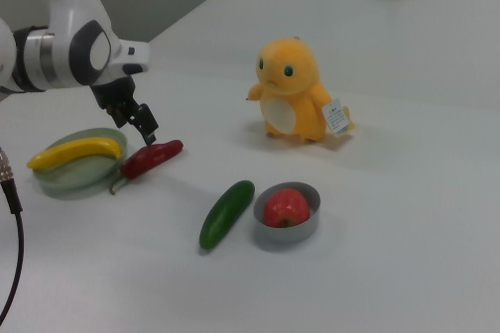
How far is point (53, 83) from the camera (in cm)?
93.8
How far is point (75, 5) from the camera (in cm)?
94.9
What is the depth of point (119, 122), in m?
1.224
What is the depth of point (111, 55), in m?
1.039
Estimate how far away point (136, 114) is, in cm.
110.2
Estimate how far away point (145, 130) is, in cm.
112.7
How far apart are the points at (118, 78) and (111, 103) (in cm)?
5.0
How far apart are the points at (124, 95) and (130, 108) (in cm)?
2.9
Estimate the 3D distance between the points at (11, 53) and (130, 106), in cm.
39.6
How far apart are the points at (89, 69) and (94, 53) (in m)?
0.028
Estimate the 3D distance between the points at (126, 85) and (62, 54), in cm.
19.6
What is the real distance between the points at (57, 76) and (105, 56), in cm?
8.5
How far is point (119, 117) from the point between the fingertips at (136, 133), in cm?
4.9
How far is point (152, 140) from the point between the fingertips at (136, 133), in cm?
5.6
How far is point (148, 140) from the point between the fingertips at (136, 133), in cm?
5.6
